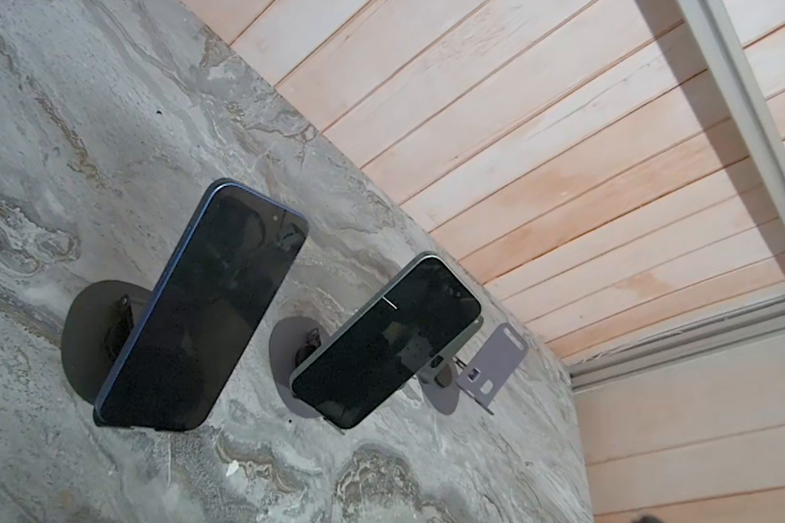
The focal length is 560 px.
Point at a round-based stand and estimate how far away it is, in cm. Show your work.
Location: (95, 332)
Edge pixels: (68, 381), (120, 281)
Span in pixels = sqrt((120 - 68)^2 + (381 - 281)^2) = 113 px
Physical span ≈ 6.7 cm
Depth = focal length * physical span / span in pixels = 560 * 6.7 / 113 = 33.2 cm
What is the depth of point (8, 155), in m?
0.353
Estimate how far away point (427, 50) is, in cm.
58.0
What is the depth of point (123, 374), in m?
0.299
